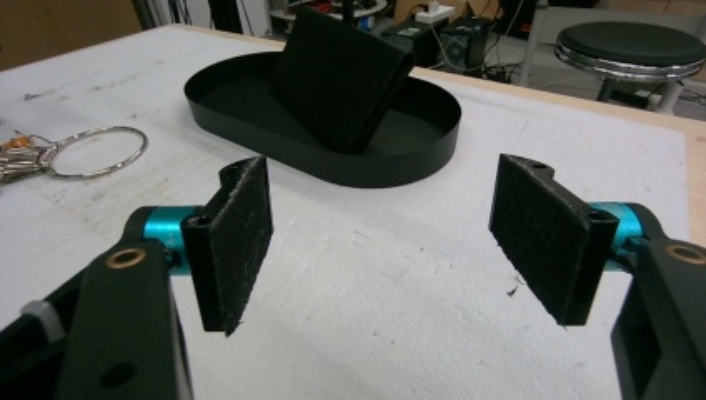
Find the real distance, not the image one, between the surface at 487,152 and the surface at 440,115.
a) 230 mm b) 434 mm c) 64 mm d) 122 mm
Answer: c
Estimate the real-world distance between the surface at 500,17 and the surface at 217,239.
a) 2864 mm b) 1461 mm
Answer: a
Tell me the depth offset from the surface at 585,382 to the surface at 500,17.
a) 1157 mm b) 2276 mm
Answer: b
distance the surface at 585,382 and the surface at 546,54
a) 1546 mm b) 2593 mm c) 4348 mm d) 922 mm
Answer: b
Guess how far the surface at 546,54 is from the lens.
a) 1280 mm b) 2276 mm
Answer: b
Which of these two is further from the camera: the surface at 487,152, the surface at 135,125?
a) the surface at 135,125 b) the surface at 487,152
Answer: a
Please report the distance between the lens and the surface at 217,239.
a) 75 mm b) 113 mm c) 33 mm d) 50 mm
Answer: a
